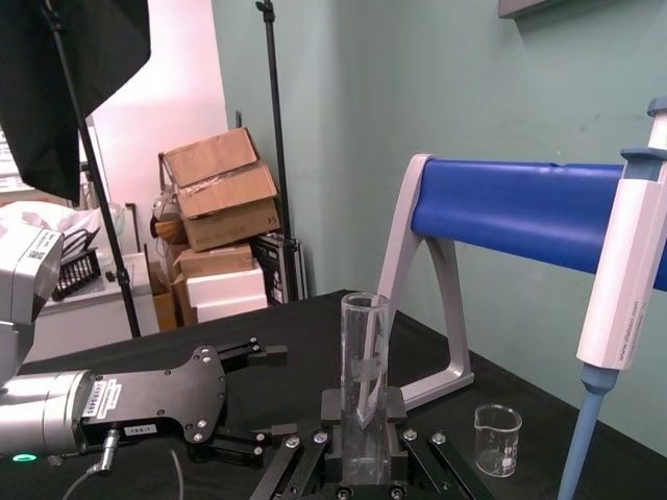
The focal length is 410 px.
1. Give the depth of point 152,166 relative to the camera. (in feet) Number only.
7.9
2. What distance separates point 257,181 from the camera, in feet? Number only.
5.8
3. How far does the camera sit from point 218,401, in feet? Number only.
1.0
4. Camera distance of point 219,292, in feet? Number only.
5.6
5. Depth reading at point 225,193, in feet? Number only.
5.6
